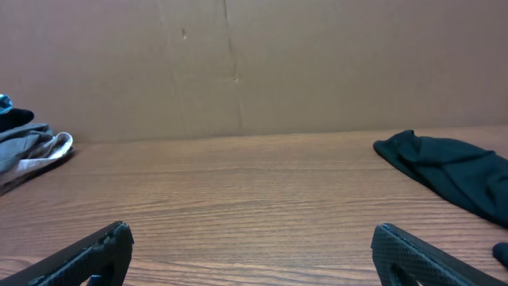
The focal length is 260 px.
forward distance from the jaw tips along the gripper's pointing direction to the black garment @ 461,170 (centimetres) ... 24.9
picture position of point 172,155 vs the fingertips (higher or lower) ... higher
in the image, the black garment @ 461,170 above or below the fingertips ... above
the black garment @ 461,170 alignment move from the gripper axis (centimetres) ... 30.2 right; 12.0 down
